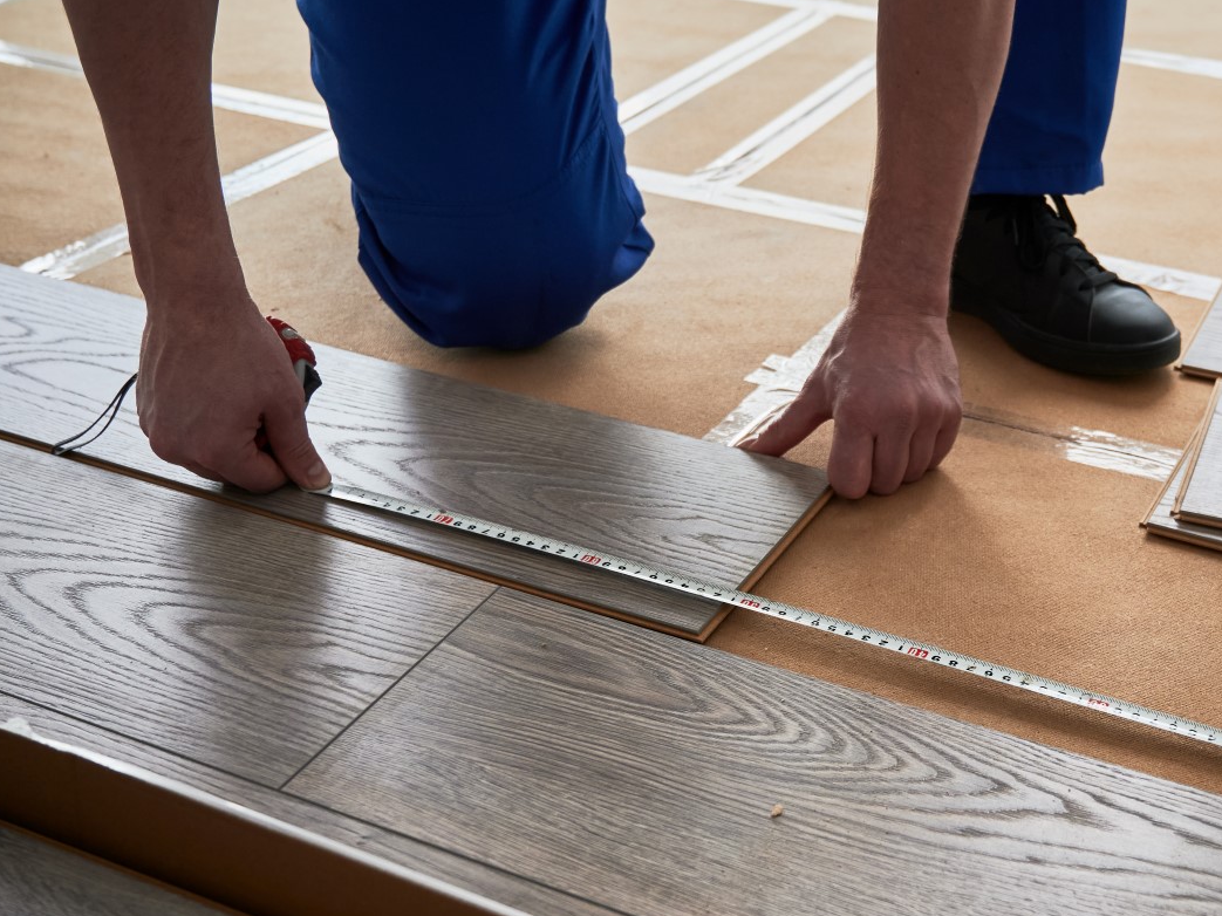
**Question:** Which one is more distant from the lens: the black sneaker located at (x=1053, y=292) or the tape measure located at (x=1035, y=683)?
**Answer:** The black sneaker.

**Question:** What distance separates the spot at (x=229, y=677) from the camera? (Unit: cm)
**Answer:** 105 cm.

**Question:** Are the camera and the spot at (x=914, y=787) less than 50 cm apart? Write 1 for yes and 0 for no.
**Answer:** 0

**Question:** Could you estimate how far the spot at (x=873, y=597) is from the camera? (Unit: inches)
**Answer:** 46 in.

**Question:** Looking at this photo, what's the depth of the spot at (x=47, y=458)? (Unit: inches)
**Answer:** 48 in.

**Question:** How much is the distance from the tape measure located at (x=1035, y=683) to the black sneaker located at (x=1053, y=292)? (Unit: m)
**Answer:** 0.44 m.

